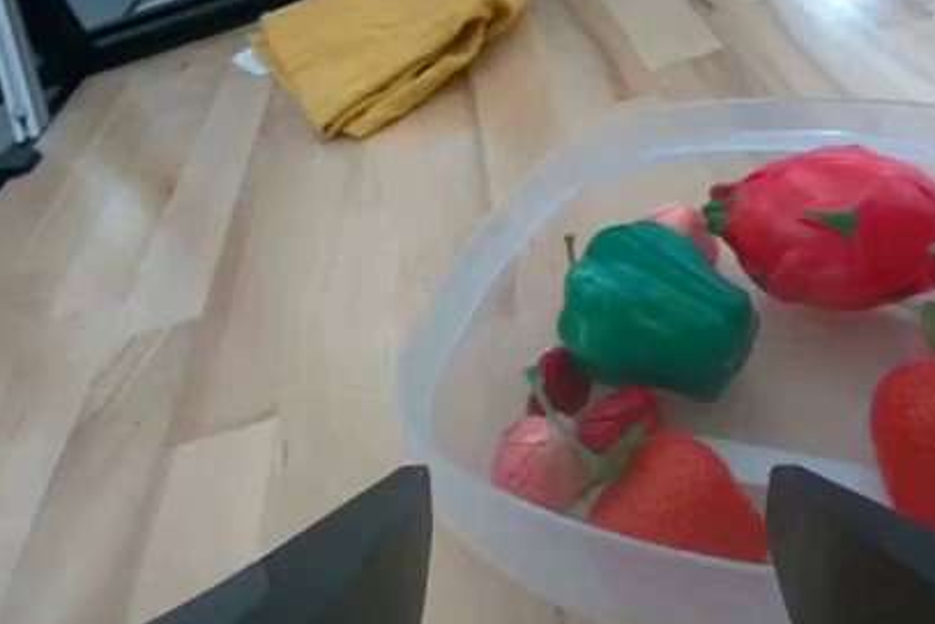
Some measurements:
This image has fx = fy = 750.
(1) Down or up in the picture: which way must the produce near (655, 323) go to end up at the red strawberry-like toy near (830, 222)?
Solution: up
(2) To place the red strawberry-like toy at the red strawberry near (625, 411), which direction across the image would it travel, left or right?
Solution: left
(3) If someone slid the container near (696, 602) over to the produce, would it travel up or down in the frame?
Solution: up
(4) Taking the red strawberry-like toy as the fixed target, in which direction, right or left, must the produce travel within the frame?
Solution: right
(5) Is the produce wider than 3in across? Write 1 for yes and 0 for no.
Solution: 0
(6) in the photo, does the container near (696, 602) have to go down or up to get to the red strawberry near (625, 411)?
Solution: up
